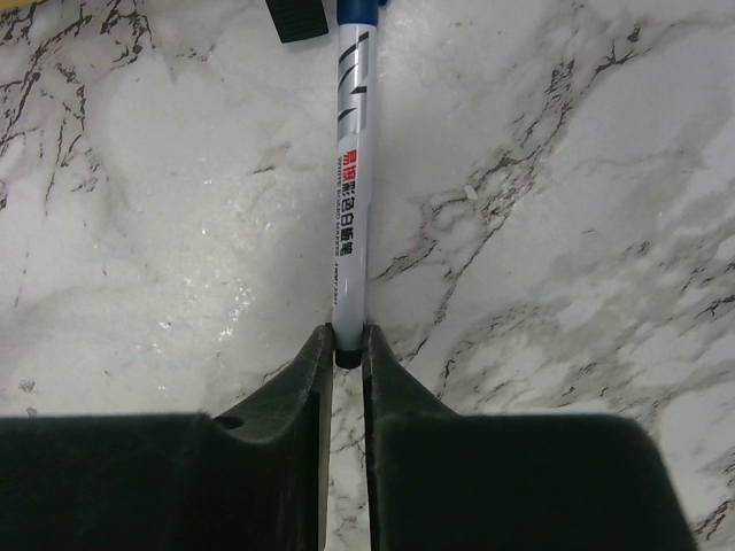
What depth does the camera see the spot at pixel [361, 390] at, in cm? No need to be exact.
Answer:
About 16 cm.
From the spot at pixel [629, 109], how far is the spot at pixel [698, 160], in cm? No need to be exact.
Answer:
My estimate is 3 cm.
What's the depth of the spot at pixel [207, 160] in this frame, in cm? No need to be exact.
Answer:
14 cm, roughly.
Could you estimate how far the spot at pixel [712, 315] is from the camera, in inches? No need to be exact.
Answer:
Depth: 6 in.
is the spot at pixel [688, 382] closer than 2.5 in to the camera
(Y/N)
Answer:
N
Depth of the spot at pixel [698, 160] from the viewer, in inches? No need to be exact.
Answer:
The spot at pixel [698, 160] sits about 5 in away.
